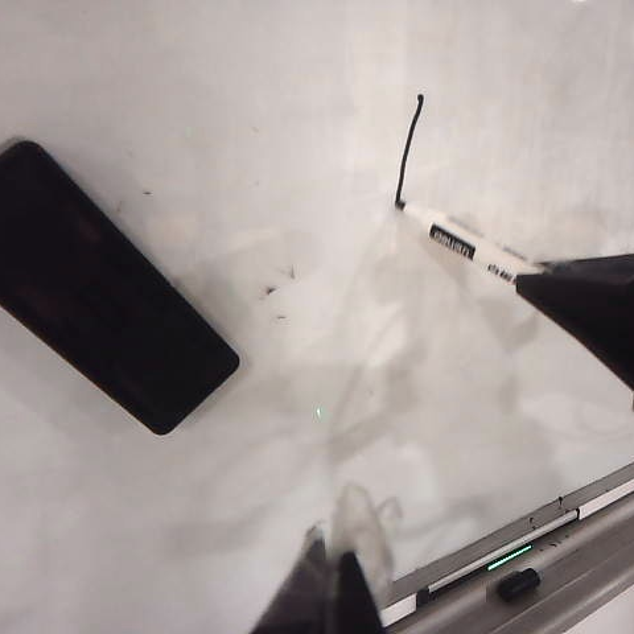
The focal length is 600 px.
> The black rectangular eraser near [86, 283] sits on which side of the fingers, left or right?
Left.
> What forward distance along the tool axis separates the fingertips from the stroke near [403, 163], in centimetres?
Roughly 26.0 centimetres.
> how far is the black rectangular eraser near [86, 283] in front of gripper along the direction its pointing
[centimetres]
Roughly 14.2 centimetres.
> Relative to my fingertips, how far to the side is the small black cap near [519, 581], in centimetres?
11.0 centimetres right.
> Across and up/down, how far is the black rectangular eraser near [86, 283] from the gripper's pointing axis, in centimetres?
10.6 centimetres left; 2.0 centimetres down.
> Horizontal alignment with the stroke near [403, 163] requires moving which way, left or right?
Right.
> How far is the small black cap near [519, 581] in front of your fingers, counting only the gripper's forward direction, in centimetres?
Roughly 24.6 centimetres.
